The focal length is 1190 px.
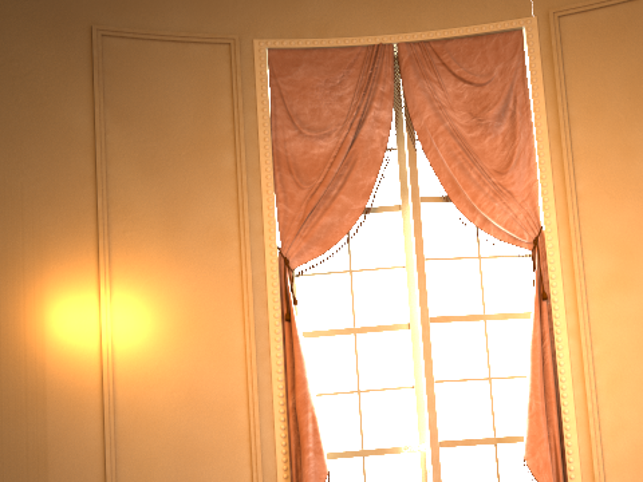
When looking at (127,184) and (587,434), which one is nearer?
(587,434)

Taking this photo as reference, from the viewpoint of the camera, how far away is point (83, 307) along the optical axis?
5660mm

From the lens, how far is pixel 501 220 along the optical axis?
5781mm

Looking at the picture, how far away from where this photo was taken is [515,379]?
5793 mm

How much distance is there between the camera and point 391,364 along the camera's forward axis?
234 inches

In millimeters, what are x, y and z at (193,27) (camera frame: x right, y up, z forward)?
(-616, 1045, 6194)

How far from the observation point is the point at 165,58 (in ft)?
20.1

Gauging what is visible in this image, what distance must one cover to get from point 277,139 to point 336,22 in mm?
697

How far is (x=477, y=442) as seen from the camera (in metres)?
5.69

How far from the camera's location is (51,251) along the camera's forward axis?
568cm

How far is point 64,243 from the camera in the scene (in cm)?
572

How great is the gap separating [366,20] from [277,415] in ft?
6.80

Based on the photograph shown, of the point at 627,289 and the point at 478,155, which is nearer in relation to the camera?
the point at 627,289

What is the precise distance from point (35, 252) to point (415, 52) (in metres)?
2.10

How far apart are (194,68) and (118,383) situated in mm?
1618

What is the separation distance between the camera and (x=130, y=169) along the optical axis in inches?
233

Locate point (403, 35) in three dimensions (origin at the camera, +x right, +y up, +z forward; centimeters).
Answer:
(43, 104, 618)

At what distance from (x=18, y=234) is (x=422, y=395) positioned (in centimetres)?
202

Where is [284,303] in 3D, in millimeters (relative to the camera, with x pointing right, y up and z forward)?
(-175, -303, 5822)

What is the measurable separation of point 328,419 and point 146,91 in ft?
5.97
